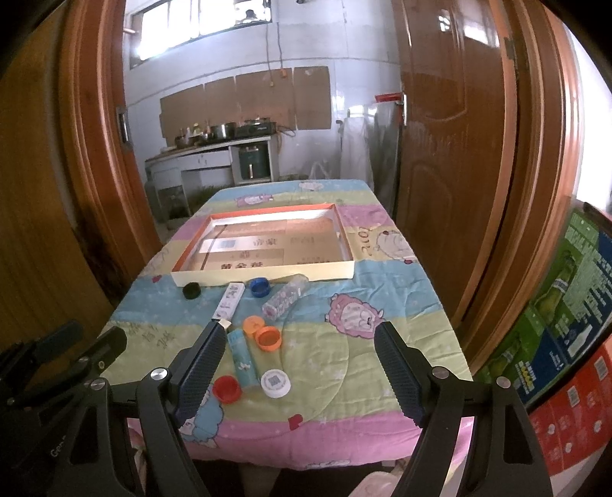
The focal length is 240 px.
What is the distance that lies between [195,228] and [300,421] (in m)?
0.511

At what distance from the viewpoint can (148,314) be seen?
12.36 inches

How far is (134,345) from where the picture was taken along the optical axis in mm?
263

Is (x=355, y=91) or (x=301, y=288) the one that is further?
(x=355, y=91)

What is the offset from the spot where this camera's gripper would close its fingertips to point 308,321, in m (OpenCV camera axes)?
(0.007, 0.040, 0.167)

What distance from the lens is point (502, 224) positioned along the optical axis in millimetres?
432

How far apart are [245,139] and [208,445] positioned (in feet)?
6.094

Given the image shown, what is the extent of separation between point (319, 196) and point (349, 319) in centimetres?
46.0

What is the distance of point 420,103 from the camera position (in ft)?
2.442

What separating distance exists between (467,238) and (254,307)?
0.607 m

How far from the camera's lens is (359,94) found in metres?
1.785

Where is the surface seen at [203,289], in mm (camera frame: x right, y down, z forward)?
(-160, 46, 362)

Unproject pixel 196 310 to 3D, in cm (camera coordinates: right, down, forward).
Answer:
(-15.7, 7.3, 32.4)

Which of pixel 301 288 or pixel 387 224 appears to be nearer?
pixel 301 288

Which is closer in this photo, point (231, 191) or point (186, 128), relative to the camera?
point (231, 191)

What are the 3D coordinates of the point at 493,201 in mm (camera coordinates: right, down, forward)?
(461, -146, 417)

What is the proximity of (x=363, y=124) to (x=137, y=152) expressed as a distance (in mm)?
2506

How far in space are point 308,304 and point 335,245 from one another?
0.497 ft

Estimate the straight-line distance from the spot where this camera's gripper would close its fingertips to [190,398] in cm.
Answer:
7.5

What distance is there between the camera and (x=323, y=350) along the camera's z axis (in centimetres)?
25.9

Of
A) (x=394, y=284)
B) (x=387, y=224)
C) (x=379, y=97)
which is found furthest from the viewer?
(x=379, y=97)

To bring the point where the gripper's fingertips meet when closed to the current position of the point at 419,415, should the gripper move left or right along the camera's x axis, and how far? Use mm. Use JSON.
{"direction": "right", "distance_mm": 38}

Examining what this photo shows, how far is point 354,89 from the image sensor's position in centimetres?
176.4

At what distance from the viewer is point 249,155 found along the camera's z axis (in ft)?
5.882

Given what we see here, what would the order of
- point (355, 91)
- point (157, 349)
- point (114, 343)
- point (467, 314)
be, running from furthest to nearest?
point (355, 91) → point (467, 314) → point (157, 349) → point (114, 343)

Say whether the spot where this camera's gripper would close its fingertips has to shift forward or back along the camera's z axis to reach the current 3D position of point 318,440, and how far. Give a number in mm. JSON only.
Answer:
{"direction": "forward", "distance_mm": 44}

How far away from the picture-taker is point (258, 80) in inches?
68.22
